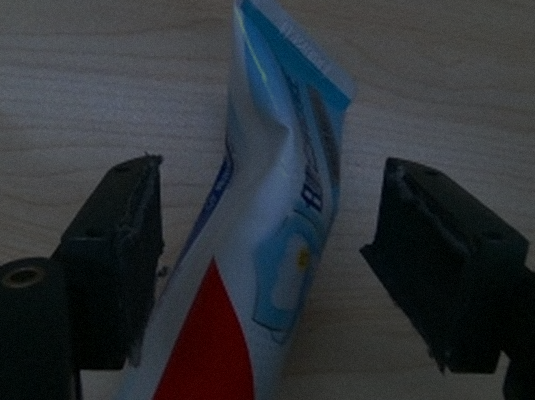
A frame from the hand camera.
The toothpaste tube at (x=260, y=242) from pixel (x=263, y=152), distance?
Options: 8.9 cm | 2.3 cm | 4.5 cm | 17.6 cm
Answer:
2.3 cm
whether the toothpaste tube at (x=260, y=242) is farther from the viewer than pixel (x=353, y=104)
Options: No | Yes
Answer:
No
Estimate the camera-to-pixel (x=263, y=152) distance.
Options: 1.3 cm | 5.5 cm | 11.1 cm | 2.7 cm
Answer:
11.1 cm
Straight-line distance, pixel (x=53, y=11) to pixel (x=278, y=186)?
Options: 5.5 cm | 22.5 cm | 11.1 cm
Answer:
11.1 cm
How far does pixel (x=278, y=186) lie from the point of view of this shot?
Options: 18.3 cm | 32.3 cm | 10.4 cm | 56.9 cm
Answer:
10.4 cm
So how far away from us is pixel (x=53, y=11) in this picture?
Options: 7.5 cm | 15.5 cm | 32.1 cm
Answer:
15.5 cm
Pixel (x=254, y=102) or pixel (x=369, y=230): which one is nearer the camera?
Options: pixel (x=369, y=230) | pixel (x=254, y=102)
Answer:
pixel (x=254, y=102)
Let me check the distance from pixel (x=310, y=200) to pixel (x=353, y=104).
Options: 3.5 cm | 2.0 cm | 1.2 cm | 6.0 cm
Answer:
6.0 cm
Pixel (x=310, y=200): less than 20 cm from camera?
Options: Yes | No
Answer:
Yes
